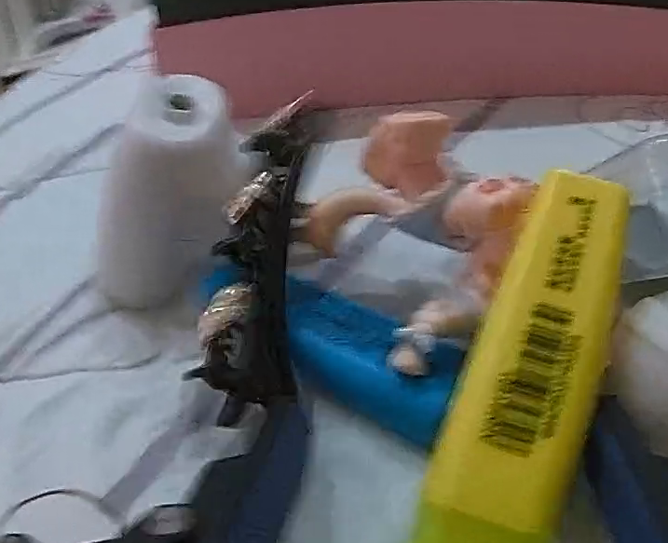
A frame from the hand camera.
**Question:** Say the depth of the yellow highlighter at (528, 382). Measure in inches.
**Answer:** 3.8 in.

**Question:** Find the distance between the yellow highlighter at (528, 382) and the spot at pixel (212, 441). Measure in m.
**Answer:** 0.073 m.

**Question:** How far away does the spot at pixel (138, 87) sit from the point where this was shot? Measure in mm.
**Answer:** 256 mm.

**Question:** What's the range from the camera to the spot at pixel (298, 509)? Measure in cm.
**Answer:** 11.5 cm.

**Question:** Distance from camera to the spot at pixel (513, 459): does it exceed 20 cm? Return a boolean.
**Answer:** False

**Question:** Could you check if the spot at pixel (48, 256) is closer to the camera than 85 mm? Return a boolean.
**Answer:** False

